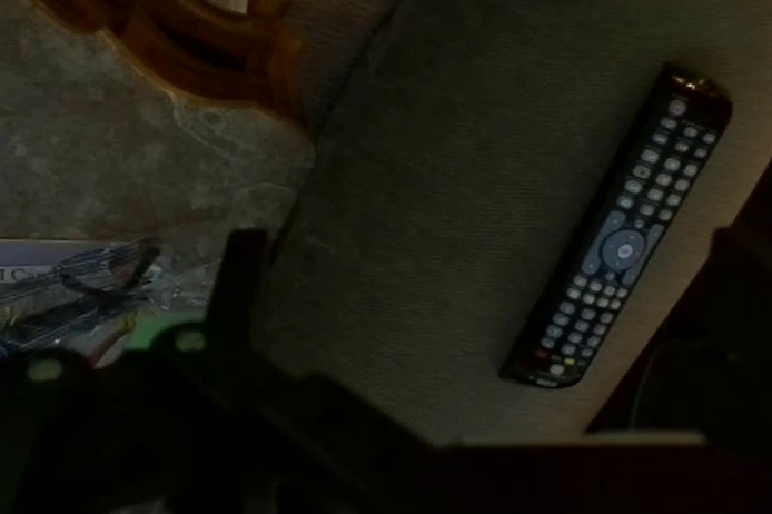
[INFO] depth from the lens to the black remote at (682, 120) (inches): 17.5
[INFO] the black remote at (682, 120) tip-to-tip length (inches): 8.1
